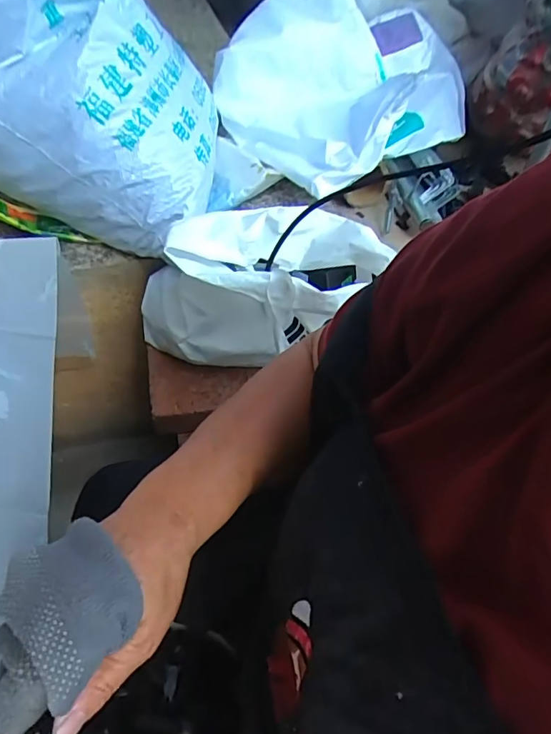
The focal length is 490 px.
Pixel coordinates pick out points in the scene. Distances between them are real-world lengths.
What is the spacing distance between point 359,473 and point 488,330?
94 mm

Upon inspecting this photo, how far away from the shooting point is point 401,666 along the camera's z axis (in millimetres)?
203

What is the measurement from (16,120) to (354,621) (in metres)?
0.619

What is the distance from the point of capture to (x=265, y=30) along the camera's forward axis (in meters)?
0.778

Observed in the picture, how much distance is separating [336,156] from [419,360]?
57.1 cm

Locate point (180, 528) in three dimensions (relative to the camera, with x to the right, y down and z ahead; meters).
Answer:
(-0.057, 0.097, 0.289)

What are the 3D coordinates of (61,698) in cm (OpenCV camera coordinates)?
(-9.6, 14.8, 21.2)

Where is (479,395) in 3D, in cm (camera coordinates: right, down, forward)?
(8.8, 1.3, 21.2)

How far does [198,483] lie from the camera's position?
1.016 feet

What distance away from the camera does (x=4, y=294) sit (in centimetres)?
50.0

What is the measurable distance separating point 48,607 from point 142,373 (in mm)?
653

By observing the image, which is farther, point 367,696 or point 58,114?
point 58,114

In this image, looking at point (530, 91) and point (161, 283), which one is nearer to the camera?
point (161, 283)

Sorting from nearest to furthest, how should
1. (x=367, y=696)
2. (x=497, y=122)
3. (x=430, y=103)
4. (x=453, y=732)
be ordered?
(x=453, y=732) < (x=367, y=696) < (x=430, y=103) < (x=497, y=122)

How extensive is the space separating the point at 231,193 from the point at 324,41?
313mm

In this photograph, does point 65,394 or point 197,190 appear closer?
point 197,190

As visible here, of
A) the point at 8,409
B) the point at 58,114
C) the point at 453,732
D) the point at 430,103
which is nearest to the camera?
the point at 453,732

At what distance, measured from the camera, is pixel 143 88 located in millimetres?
592

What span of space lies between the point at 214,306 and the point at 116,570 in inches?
15.14

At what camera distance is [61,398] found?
33.47 inches

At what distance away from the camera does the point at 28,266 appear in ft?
1.740

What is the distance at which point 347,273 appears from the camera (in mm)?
630

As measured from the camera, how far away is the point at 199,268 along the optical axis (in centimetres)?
47.7
